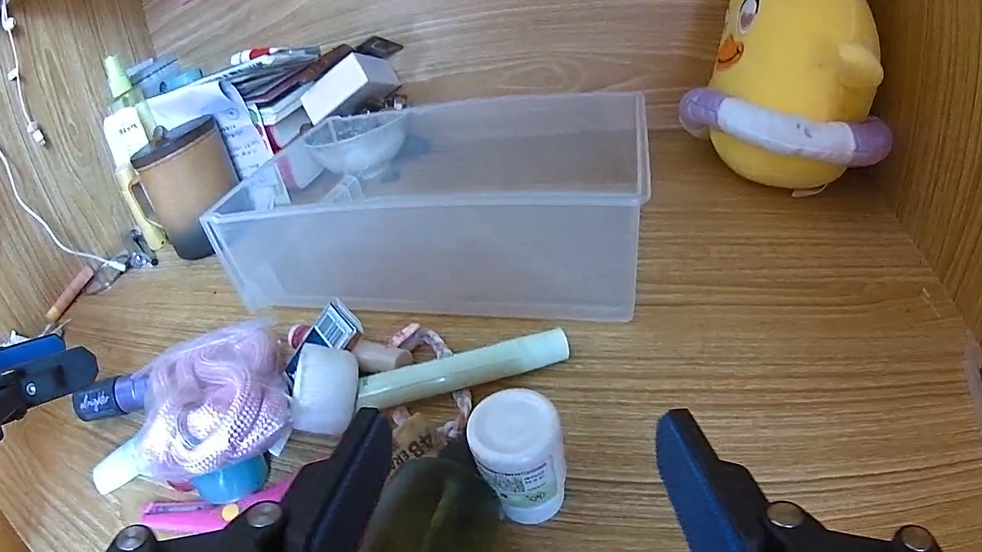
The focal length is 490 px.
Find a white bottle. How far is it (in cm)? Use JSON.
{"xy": [514, 436], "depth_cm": 14.1}
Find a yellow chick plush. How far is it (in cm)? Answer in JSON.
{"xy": [785, 104], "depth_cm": 25.0}
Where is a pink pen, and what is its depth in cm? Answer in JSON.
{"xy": [166, 515], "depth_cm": 16.6}
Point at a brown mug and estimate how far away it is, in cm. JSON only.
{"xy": [183, 171], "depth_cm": 32.7}
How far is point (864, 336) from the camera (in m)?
0.205
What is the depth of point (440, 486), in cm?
13.9
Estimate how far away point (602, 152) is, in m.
0.342
